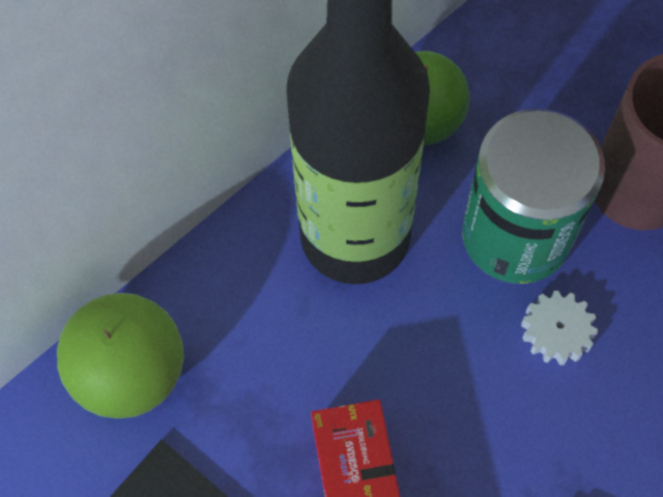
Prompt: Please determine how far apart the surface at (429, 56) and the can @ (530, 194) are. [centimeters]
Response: 15 cm.

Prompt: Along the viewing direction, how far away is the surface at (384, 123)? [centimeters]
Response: 55 cm.

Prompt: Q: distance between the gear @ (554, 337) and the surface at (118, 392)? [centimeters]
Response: 28 cm.

